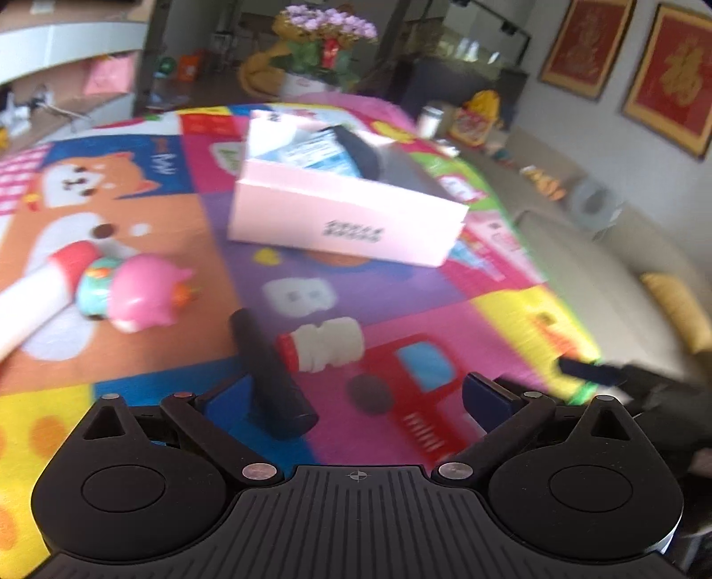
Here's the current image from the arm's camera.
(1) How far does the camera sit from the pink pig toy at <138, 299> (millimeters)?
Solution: 140 millimeters
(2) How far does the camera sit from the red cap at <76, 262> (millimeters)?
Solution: 140 millimeters
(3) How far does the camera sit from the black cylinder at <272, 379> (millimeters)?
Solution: 145 millimeters
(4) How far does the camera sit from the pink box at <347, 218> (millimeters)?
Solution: 256 millimeters
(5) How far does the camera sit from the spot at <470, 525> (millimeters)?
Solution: 44 millimeters
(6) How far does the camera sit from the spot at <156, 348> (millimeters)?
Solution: 154 millimeters
